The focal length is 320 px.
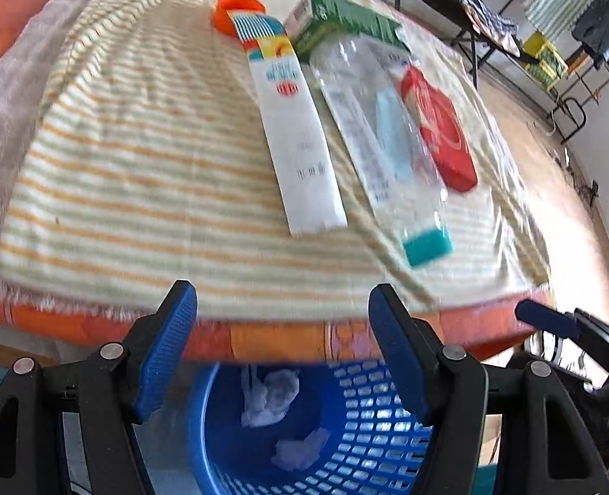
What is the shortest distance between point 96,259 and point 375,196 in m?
0.19

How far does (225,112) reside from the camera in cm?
20.2

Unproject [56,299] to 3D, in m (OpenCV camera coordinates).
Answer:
(-0.122, 0.031, 0.125)

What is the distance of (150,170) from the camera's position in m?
0.17

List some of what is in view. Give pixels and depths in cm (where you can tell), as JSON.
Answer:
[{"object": "blue basket", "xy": [331, 476], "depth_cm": 33.3}, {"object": "striped cloth", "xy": [153, 168], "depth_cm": 16.7}, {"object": "clear bottle", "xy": [378, 136]}]

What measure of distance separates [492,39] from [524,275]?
100.8 centimetres

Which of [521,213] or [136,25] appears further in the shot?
[521,213]

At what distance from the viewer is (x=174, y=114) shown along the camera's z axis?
0.18 metres

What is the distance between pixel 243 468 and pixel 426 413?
0.40 m

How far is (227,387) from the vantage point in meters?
0.40

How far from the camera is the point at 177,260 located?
0.520 feet

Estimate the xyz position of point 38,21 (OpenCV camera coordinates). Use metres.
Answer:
(-0.234, -0.191, 0.155)

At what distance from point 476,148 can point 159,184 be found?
0.38 meters

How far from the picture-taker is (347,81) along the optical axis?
273 mm

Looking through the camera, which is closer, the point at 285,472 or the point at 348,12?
the point at 348,12

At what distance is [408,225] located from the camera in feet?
0.79

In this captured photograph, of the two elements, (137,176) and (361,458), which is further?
(361,458)

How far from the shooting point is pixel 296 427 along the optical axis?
41.7cm
